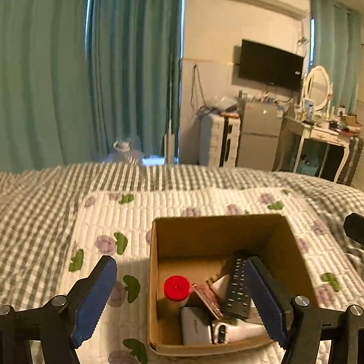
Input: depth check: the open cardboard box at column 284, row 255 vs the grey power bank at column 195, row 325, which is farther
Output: The open cardboard box.
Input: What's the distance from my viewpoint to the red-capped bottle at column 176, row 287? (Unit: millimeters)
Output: Approximately 262 millimeters.
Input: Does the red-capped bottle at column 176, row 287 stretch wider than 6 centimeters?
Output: No.
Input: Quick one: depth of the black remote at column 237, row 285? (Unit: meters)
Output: Approximately 0.292 meters.
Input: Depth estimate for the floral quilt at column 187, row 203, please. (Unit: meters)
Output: Approximately 0.481 meters.
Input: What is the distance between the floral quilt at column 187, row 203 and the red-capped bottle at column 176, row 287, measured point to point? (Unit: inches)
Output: Approximately 9.8 inches.
